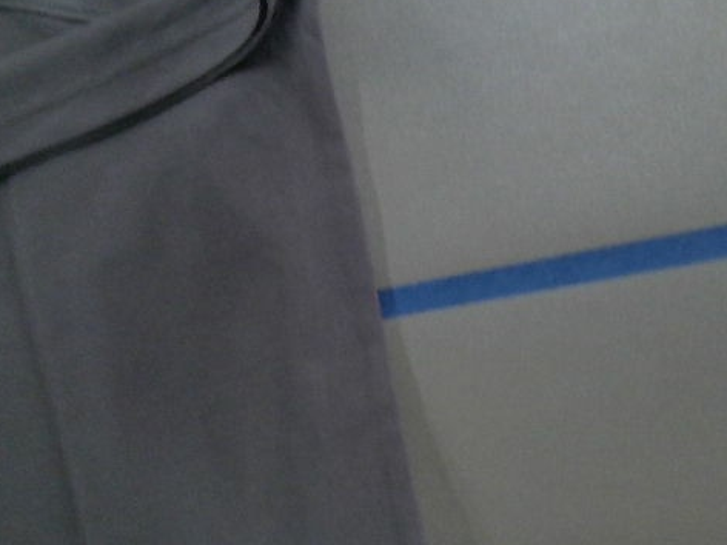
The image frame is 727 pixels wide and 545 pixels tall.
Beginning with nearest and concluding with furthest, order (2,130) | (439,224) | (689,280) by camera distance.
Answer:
(689,280) → (439,224) → (2,130)

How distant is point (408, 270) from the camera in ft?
0.747

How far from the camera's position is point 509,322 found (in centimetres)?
21.8

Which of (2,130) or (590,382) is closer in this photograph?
(590,382)

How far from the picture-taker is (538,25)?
0.750ft

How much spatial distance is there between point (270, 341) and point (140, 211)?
6.6cm

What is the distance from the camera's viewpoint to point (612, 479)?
0.674ft

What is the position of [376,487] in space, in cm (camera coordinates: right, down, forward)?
(0.4, 6.7, 22.0)

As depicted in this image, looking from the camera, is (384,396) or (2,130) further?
(2,130)

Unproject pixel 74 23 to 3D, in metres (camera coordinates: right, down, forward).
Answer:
(-0.106, -0.092, 0.269)

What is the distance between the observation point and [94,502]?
0.791 feet

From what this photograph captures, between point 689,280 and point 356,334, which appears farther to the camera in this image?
point 356,334

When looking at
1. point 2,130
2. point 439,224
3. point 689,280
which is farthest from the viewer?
point 2,130

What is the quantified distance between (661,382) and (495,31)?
0.122 metres

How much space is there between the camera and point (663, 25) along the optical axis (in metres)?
0.219

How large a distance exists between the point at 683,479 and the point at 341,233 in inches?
5.02

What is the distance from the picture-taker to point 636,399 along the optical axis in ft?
0.678

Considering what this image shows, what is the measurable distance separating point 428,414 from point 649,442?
0.214ft

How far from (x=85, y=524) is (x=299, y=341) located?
0.319ft

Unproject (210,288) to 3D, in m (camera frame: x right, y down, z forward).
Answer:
(-0.051, 0.005, 0.240)

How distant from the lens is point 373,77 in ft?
0.787

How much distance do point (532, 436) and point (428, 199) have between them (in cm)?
8.1

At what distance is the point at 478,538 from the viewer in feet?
0.695
